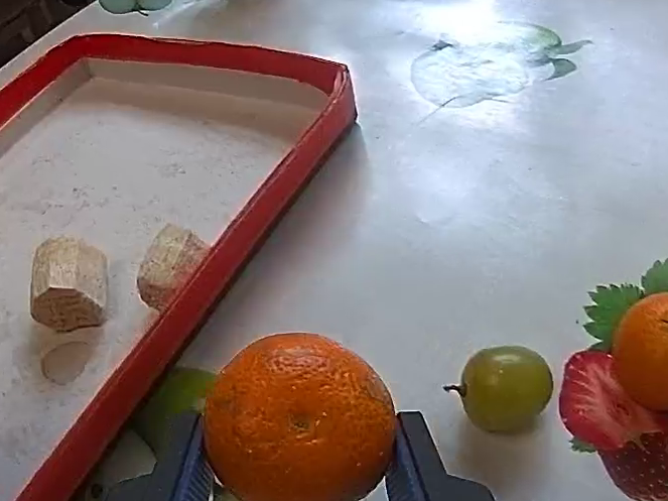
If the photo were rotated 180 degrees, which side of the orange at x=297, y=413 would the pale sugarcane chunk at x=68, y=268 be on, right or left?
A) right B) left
A) right

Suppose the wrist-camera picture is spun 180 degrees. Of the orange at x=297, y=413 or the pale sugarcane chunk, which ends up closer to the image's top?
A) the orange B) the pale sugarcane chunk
A) the orange

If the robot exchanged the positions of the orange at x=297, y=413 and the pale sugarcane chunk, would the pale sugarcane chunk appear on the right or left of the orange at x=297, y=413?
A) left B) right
B) right

